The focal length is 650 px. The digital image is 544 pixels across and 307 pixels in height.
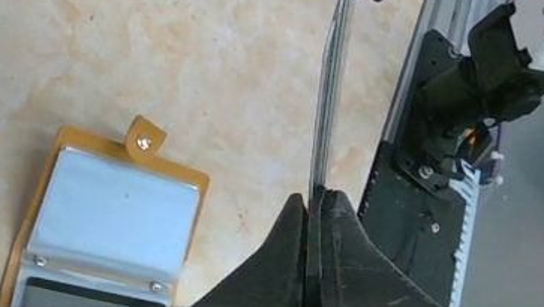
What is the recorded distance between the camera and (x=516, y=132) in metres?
0.746

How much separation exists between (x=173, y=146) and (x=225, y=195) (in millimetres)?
52

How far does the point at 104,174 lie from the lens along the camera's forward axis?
0.393 metres

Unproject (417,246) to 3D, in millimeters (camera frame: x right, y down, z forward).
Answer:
(130, 82, 571)

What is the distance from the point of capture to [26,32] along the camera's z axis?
0.428 meters

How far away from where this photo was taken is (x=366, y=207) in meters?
0.558

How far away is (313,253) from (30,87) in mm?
350

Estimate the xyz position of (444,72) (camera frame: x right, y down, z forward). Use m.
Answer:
(0.169, -0.079, 0.619)

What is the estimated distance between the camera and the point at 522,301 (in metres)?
0.644

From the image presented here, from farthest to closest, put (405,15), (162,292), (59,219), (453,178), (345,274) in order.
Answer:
(405,15)
(453,178)
(162,292)
(59,219)
(345,274)

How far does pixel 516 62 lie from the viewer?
527 millimetres

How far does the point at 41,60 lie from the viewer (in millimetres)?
428

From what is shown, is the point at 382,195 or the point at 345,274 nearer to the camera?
the point at 345,274

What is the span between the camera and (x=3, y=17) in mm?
422

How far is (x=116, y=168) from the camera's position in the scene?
396 millimetres

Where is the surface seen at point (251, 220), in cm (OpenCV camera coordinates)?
(-1.5, 4.9, 48.4)

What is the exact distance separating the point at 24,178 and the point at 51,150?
0.025 m

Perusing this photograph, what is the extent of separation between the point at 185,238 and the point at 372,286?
0.338 meters

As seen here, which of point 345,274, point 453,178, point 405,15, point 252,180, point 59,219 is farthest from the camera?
point 405,15

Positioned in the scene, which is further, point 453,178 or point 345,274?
point 453,178

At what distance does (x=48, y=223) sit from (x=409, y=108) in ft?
1.228

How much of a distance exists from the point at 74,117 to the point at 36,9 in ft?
0.257
